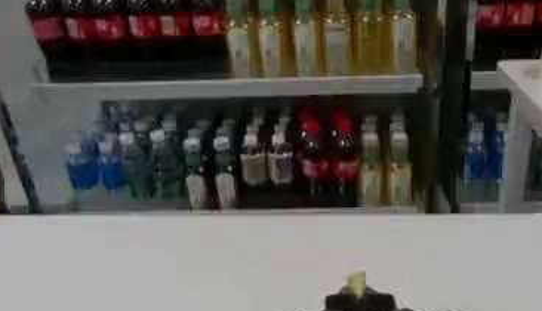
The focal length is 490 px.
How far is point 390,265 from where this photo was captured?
0.353m

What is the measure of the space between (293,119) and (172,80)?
32.2 centimetres

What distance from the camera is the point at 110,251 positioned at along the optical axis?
0.415 metres

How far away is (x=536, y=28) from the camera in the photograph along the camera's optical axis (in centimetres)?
101.8

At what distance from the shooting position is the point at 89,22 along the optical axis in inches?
46.17

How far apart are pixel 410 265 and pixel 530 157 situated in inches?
34.02

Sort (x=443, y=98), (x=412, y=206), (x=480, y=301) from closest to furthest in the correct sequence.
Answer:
1. (x=480, y=301)
2. (x=443, y=98)
3. (x=412, y=206)

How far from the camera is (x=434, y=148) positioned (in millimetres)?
1032

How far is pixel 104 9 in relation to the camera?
115.9 cm

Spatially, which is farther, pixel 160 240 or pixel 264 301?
pixel 160 240

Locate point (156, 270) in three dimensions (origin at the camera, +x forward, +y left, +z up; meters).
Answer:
(0.383, 0.085, -0.087)

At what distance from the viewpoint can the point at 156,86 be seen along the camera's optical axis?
1158 mm

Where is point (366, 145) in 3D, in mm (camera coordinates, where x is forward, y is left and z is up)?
(1150, -228, 23)

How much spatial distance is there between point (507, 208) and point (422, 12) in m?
0.451

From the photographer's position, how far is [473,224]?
1.284ft

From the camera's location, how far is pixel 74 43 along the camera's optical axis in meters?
1.207

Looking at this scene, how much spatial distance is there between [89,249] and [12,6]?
1370 mm

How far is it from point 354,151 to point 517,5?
1.577 ft

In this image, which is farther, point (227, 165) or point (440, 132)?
point (227, 165)

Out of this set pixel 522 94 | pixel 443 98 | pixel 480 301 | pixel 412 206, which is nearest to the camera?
pixel 480 301

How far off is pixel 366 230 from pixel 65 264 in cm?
23.9

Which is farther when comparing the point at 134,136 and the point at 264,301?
the point at 134,136

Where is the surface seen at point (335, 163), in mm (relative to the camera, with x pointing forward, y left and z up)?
(1175, -157, -20)
